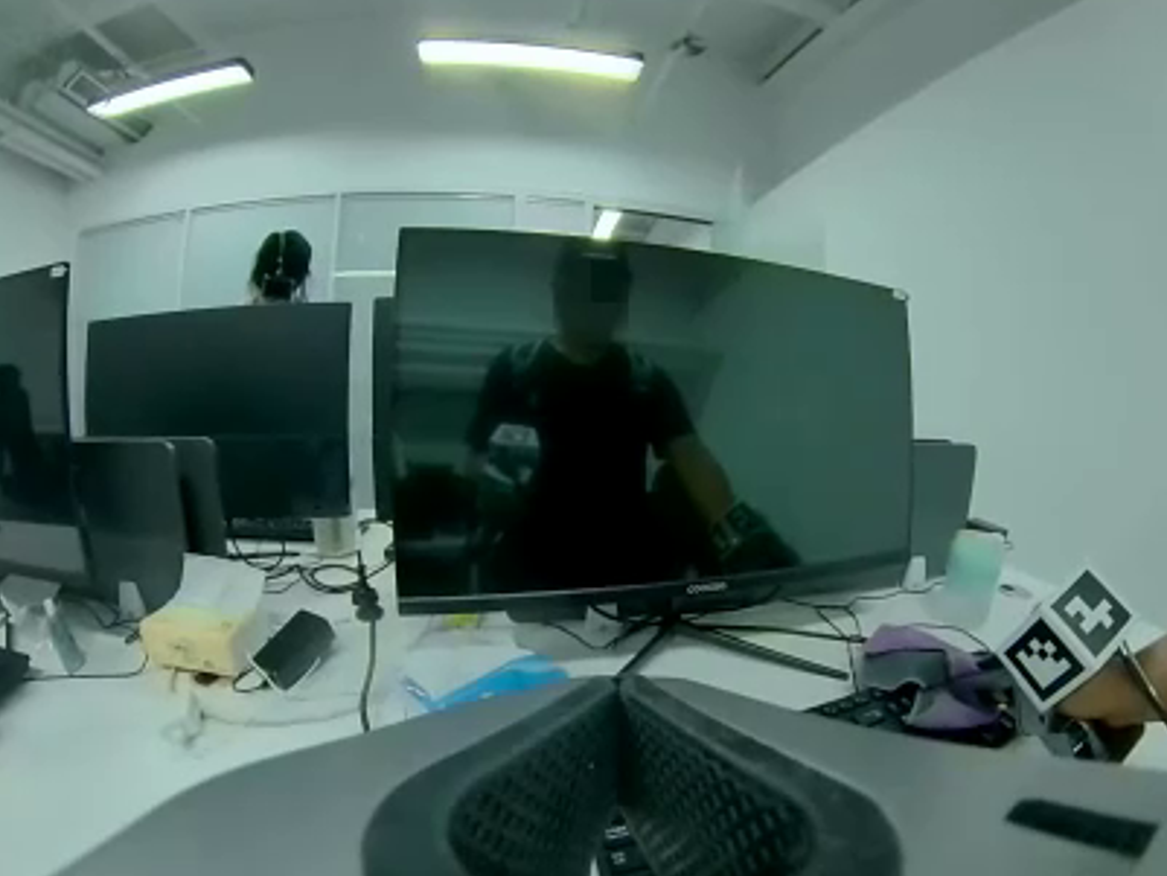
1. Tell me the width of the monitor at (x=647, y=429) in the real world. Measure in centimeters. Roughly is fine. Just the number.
38
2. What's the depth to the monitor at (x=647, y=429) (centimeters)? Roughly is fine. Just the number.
43
